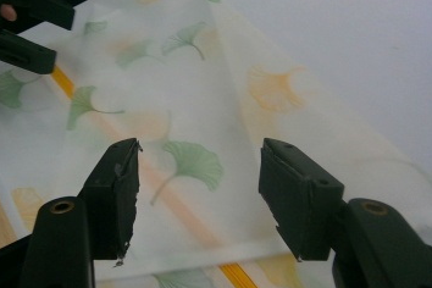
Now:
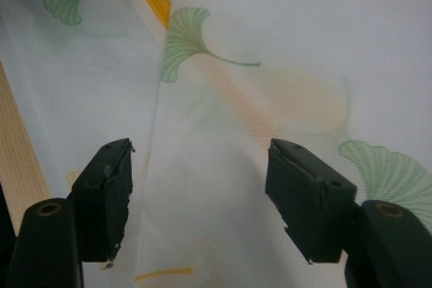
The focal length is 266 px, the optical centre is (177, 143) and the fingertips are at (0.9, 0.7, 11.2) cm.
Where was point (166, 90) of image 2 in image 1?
[69, 135]
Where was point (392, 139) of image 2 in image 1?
[190, 137]
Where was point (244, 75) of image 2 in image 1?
[115, 118]
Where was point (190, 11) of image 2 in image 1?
[85, 88]
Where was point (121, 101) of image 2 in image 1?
[44, 147]
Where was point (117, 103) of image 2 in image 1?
[42, 148]
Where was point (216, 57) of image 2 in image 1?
[99, 112]
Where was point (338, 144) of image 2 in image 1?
[163, 145]
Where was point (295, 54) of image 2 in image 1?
[144, 102]
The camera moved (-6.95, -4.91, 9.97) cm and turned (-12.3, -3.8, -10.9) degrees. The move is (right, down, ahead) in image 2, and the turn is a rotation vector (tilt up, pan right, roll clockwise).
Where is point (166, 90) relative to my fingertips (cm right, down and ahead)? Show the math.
Same point in image 1: (69, 135)
Lens distortion: small
Without the rotation = (69, 135) rotated by (12.3, 3.8, 10.9) degrees = (94, 59)
Shift in x = 94 - 166 = -72 px
Pixels from centre = 94 - 177 = -83 px
Depth = (focal length * move right - pixels from centre * move ahead) / shift = (266 * (-6.95) - (-83) * 9.97) / (-72) = (-1848.7 - (-827.51)) / (-72) = -1021.19 / (-72) = 14.2 cm
Right of the camera = (x - centre x) * depth / focal length = (166 - 177) * 14.2 / 266 = -0.6 cm
Down from the camera = (y - centre y) * depth / focal length = (90 - 143) * 14.2 / 266 = -2.8 cm
Offset = (right, down, depth) - fingertips = (-0.6, -2.8, 14.2) - (0.9, 0.7, 11.2) = (-1.5, -3.5, 3.0) cm
Between the fingers? no
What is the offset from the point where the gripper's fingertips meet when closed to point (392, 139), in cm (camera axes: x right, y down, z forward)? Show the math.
Same point in image 1: (190, 137)
Lens distortion: small
Without the rotation = (190, 137) rotated by (12.3, 3.8, 10.9) degrees = (215, 83)
Shift in x = 215 - 392 = -177 px
Pixels from centre = 215 - 177 = 38 px
Depth = (focal length * move right - pixels from centre * move ahead) / shift = (266 * (-6.95) - 38 * 9.97) / (-177) = (-1848.7 - 378.86) / (-177) = -2227.56 / (-177) = 12.6 cm
Right of the camera = (x - centre x) * depth / focal length = (392 - 177) * 12.6 / 266 = 10.2 cm
Down from the camera = (y - centre y) * depth / focal length = (139 - 143) * 12.6 / 266 = -0.2 cm
Offset = (right, down, depth) - fingertips = (10.2, -0.2, 12.6) - (0.9, 0.7, 11.2) = (9.3, -0.9, 1.4) cm
Between the fingers? no
